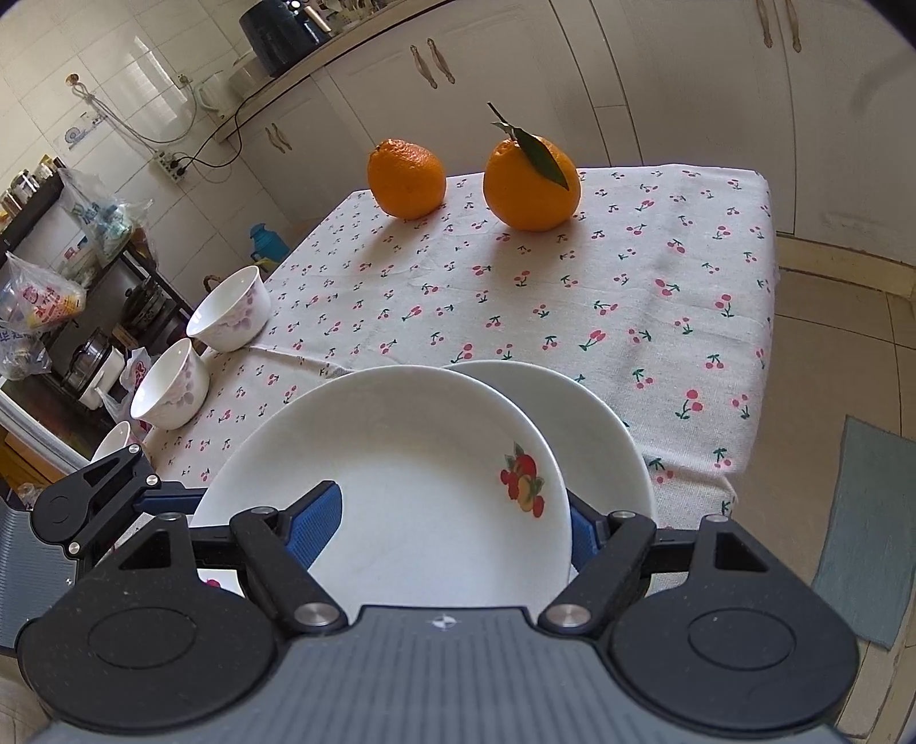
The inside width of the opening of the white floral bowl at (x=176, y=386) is 10.4 centimetres.
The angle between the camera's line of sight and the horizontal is 44°.
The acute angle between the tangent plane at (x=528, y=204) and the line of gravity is 0°.
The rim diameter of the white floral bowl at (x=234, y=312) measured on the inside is 10.2 centimetres.
